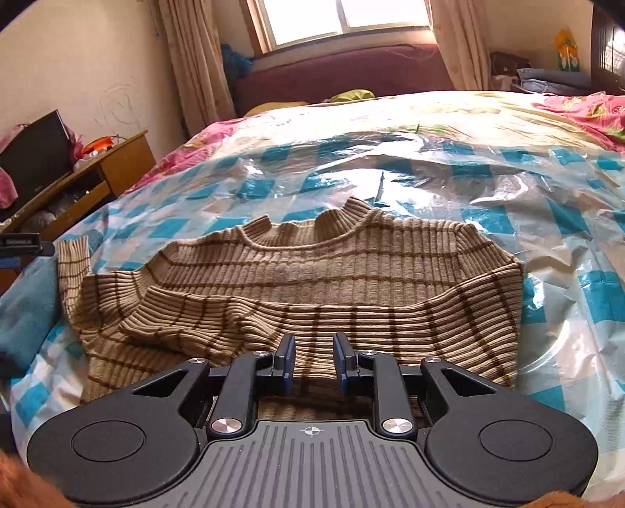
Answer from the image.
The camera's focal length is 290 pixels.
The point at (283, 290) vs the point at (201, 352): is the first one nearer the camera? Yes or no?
no
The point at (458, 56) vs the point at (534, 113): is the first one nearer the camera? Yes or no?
no
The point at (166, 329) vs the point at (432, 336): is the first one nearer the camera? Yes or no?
no
